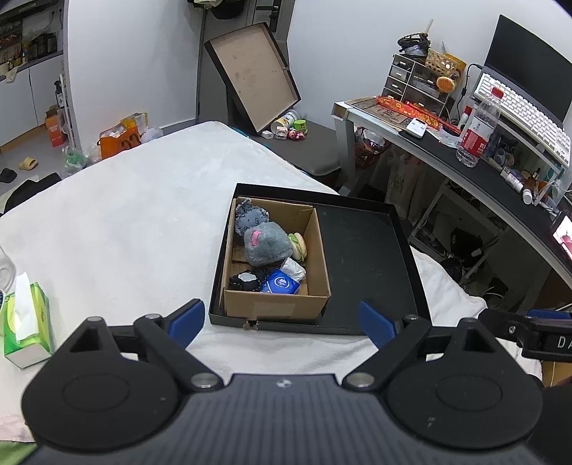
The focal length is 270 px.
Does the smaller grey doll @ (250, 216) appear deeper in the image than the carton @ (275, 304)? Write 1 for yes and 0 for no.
1
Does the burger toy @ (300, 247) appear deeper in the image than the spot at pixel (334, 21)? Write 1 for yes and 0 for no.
0
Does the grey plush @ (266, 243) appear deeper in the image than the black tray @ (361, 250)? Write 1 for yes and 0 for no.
0
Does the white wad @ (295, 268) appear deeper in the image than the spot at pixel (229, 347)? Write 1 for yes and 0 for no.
1
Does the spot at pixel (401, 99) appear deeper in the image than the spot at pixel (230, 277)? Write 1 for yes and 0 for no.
1
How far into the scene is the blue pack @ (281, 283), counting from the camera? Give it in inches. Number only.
17.8
